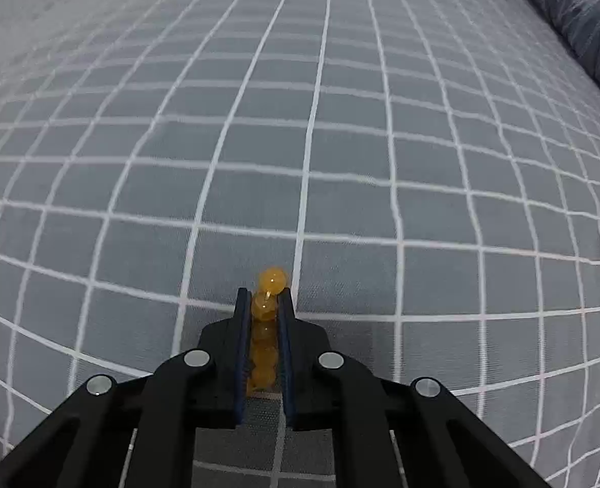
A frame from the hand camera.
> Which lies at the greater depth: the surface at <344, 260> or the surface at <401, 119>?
surface at <401, 119>
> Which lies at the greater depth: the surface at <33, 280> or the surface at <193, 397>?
surface at <33, 280>
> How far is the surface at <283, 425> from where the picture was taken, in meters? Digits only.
0.117
